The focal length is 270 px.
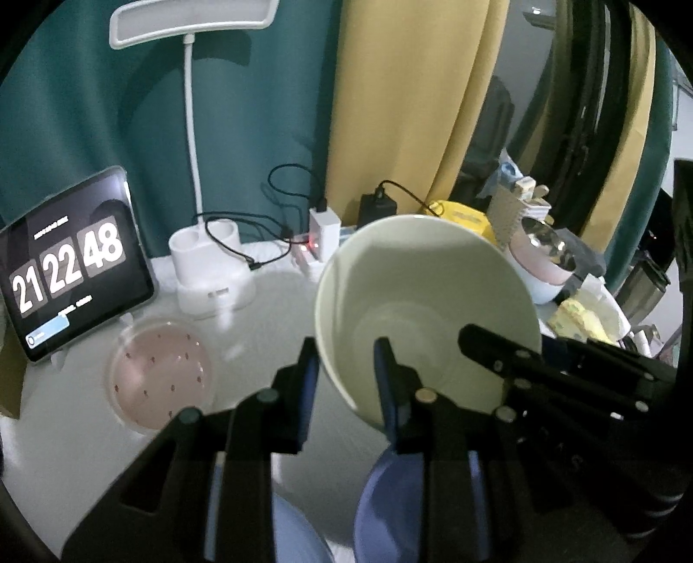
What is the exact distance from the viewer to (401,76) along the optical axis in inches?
9.71

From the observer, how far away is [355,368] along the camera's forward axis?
15.0cm

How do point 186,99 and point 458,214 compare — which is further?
point 458,214

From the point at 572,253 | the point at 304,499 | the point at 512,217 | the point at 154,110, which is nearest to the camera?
the point at 304,499

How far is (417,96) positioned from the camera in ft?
0.894

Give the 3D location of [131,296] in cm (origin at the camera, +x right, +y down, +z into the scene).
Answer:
(-26.1, 2.1, 24.8)

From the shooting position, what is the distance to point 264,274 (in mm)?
347

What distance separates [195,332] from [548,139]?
1.309 m

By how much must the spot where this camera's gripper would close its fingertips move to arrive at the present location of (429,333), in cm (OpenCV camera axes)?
(5.7, 0.2, 3.9)

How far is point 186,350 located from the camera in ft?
0.741

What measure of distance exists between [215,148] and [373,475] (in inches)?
13.37

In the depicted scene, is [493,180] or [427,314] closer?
[427,314]

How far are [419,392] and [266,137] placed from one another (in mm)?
325

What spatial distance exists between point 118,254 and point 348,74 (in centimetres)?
34.4

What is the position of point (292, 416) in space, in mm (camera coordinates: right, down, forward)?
(-16, 42, 72)

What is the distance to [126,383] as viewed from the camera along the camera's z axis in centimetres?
17.2

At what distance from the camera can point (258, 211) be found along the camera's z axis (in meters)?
0.352

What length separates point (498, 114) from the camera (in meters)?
0.929

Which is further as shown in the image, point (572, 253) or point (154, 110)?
point (572, 253)

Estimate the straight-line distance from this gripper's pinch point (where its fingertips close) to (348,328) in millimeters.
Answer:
24

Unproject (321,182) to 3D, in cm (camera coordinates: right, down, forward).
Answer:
(-3.4, -14.6, 38.1)

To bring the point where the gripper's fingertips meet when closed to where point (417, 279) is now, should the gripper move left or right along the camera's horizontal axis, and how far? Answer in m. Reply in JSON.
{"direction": "right", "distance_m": 0.048}

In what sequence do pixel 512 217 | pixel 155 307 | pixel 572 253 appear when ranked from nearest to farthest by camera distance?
pixel 155 307, pixel 572 253, pixel 512 217

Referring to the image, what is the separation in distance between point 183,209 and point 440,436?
36.4cm

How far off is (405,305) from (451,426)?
0.386 feet

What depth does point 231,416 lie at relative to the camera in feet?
0.215

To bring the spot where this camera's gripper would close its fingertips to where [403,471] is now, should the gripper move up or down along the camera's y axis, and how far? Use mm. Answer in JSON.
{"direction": "down", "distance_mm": 120}
